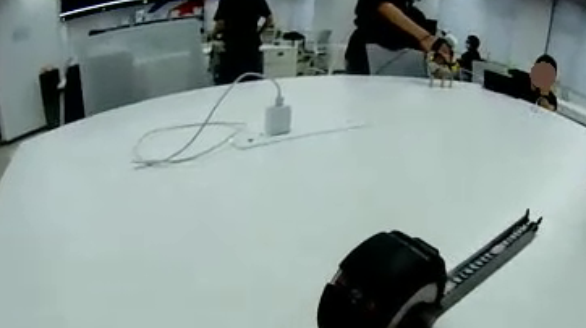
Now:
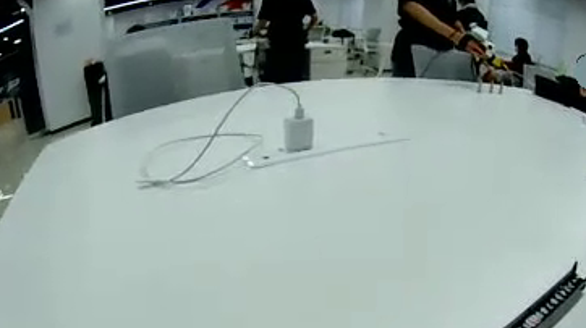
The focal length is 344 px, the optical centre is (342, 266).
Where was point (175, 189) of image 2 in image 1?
[169, 169]
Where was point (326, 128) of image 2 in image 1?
[300, 116]
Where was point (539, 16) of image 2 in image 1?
[489, 15]
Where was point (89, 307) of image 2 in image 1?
[110, 262]
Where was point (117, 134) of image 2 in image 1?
[101, 126]
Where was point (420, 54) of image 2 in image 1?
[376, 53]
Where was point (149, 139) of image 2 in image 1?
[132, 131]
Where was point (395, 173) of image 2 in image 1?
[366, 151]
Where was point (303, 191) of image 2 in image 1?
[290, 165]
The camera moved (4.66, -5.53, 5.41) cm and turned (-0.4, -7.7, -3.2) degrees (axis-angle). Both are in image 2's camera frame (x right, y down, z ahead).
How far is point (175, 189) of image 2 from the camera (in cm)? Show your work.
Match in image 1: (169, 169)
Lens distortion: too large to triangulate
Estimated depth ≈ 42.1 cm
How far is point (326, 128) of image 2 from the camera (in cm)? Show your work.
Match in image 1: (300, 116)
Lens distortion: too large to triangulate
Estimated depth ≈ 62.8 cm
